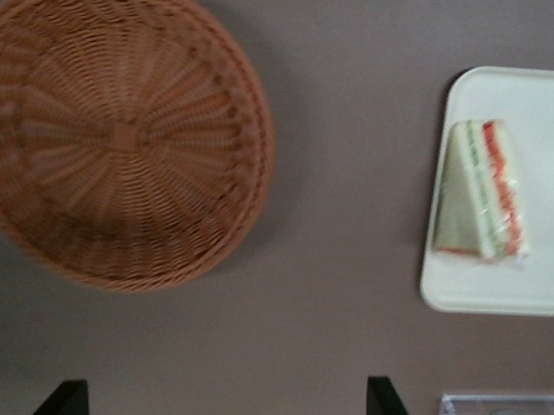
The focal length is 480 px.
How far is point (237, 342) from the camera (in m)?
0.556
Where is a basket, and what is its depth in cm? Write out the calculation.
Position in the image: (112, 115)
Endpoints: (8, 236), (219, 25)
Size in the image = √((219 − 8)² + (236 − 25)²) = 298 px
Physical size ≈ 28.8 cm
Depth = focal length × physical size ÷ size in the image = 480 × 28.8 ÷ 298 = 46.4 cm
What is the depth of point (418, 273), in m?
0.537
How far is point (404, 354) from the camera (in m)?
0.564
